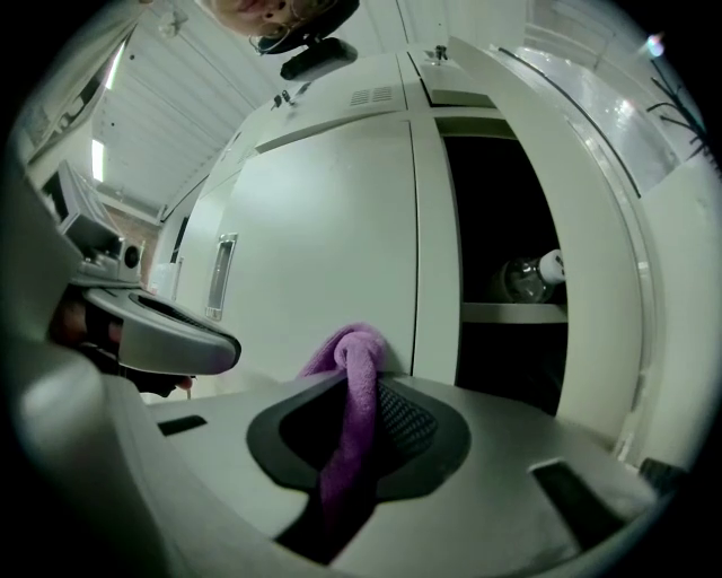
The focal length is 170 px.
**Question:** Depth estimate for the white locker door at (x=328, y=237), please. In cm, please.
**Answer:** 14.5 cm

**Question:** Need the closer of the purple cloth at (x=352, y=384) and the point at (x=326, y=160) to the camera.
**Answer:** the purple cloth at (x=352, y=384)

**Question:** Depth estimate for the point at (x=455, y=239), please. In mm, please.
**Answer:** 116 mm

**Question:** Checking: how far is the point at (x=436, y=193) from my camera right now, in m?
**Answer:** 0.128 m

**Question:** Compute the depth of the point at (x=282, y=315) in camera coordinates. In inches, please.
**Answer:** 5.6 in

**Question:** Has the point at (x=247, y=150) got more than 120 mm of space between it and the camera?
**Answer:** yes

